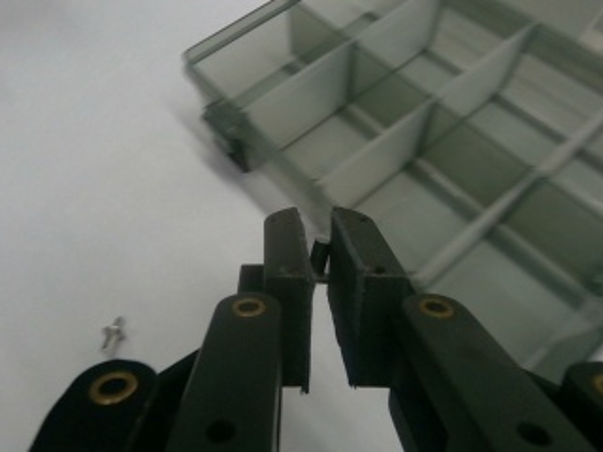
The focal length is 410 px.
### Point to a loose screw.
(112,334)

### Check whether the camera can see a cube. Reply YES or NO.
NO.

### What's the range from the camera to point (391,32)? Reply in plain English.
In this image, the depth of point (391,32) is roughly 21 centimeters.

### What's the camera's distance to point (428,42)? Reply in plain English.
The estimated depth of point (428,42) from the camera is 23 centimeters.

